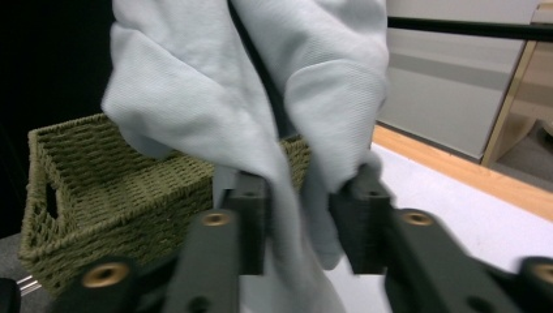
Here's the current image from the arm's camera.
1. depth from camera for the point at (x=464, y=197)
38.3 cm.
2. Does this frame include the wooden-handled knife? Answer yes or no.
No.
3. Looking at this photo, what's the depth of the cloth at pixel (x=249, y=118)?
9.9 cm.
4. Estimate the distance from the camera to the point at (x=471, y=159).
144.4 cm.
